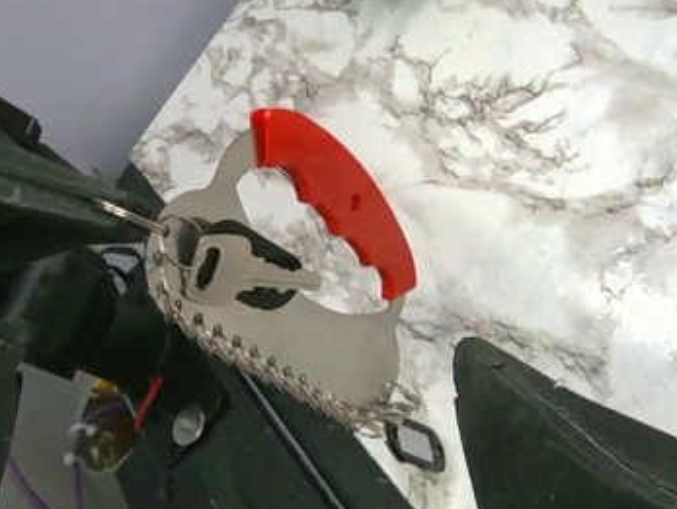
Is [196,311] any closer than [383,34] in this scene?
Yes

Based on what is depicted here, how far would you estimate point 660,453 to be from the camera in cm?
9.2

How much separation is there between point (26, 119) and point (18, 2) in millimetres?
479

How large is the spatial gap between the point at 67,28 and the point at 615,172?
1.749 ft

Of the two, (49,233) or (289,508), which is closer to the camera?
(49,233)

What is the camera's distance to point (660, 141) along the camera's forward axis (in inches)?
15.95

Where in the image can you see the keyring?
(246,268)

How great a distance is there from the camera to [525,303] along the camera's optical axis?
413 mm

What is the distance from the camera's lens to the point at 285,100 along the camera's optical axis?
2.078 ft

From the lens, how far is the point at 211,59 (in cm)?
74.6

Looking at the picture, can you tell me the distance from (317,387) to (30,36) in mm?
584

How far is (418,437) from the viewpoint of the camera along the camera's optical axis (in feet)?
1.361

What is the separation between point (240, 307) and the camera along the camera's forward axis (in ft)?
0.785

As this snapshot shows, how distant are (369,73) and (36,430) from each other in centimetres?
42.1

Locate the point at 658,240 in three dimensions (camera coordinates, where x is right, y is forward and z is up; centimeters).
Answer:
(15.2, 38.3, 0.7)

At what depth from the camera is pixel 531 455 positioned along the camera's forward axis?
0.109 meters

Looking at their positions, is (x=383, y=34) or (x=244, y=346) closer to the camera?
(x=244, y=346)

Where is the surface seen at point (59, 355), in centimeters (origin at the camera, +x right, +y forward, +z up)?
(-18.4, 48.8, -6.7)
